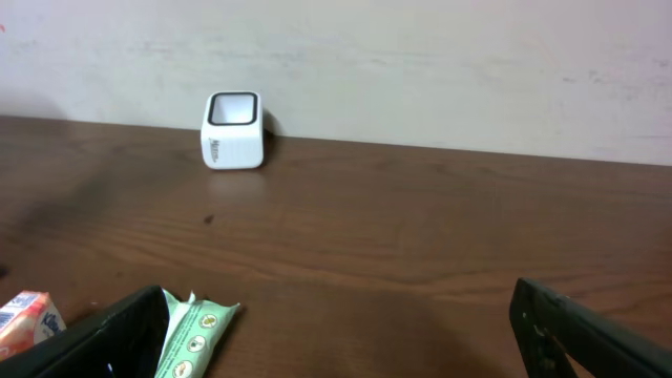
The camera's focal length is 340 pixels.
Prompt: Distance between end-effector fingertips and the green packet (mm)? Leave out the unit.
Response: 199

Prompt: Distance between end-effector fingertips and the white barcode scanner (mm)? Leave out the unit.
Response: 434

